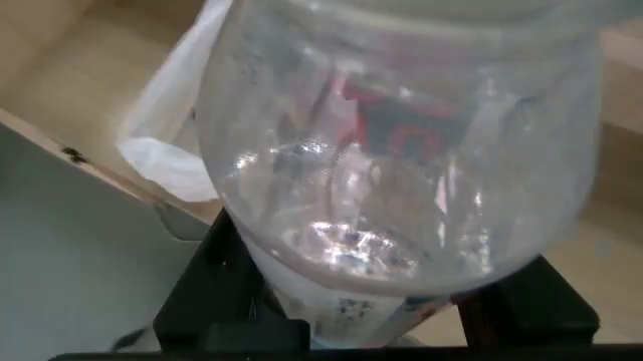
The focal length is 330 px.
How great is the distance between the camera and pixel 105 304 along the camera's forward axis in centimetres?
107.8

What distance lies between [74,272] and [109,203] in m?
0.257

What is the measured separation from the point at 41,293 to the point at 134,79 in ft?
3.163

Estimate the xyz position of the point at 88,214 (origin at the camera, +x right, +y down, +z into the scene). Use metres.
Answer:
(-0.854, 0.130, 1.191)

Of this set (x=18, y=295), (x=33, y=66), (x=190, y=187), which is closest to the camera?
(x=190, y=187)

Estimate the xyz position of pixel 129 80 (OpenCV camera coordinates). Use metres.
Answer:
(-0.364, -0.186, 0.615)

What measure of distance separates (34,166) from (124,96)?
101.6 centimetres

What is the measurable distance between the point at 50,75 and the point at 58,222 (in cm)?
79.6

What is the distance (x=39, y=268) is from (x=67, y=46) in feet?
2.918

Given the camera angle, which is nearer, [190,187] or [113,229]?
[190,187]

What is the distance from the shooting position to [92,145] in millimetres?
564

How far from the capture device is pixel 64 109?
23.38 inches

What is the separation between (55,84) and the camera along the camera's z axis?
616 millimetres

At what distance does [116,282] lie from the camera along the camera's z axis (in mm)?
1102

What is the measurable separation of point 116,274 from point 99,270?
0.202 feet

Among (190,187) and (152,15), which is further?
(152,15)

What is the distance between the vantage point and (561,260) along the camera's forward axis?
0.472 metres

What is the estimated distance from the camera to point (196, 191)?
47.0 centimetres

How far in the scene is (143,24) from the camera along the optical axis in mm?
667

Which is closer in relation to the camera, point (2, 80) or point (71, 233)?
point (2, 80)

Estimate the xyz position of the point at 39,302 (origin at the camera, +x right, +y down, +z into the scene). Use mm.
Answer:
(-951, 418, 1092)

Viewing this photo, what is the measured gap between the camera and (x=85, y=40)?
0.656 m

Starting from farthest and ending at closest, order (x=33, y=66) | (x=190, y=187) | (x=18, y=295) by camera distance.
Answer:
(x=18, y=295), (x=33, y=66), (x=190, y=187)
